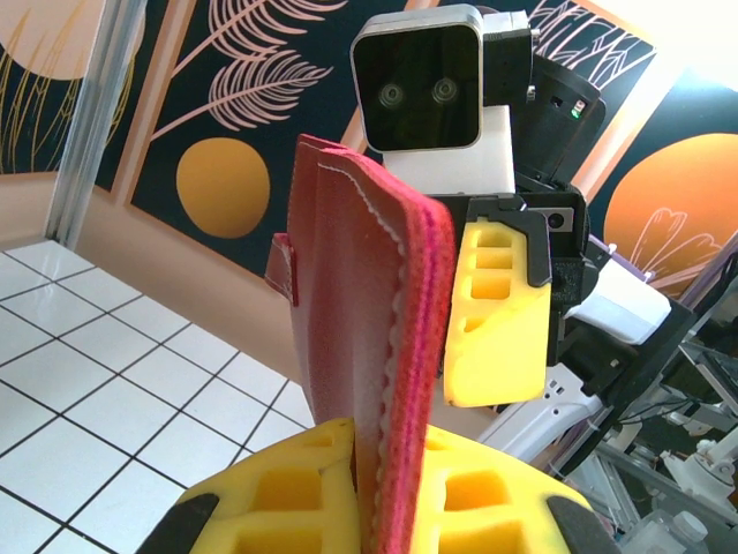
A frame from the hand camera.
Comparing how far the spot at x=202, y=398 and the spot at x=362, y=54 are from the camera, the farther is the spot at x=202, y=398.
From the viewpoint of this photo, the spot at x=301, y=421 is 728 mm away.
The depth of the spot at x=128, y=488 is 498 mm.
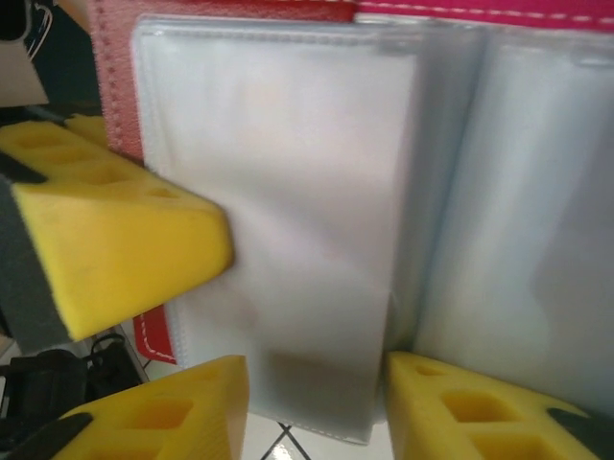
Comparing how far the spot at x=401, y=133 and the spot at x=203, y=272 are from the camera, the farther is the spot at x=203, y=272.
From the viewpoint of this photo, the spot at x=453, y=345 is 78 mm away.
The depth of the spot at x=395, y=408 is 82 mm.
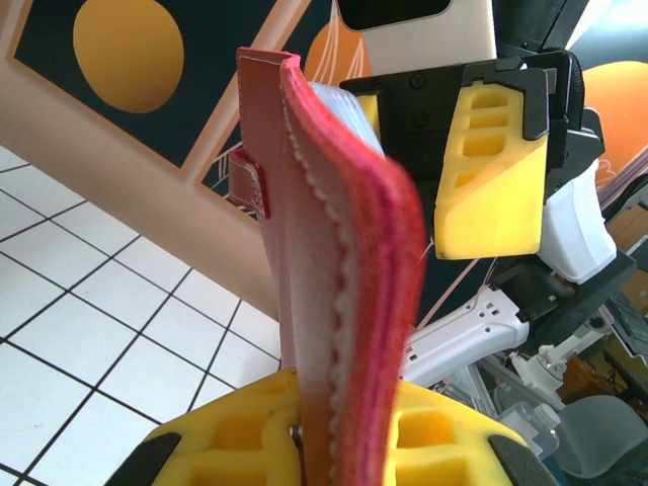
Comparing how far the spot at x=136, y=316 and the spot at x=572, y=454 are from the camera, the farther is the spot at x=572, y=454.
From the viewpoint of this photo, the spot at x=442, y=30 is 151 mm away.
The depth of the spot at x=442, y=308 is 763 mm.
